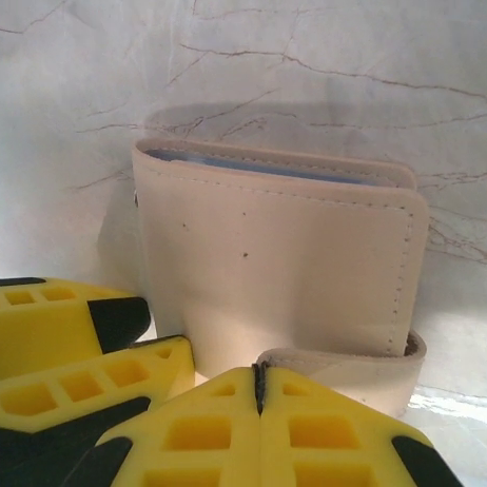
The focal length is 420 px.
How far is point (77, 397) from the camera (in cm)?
10.0
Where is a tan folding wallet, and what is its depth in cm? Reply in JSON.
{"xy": [283, 257], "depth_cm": 9.8}
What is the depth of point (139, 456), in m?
0.06
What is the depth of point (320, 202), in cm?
8.8
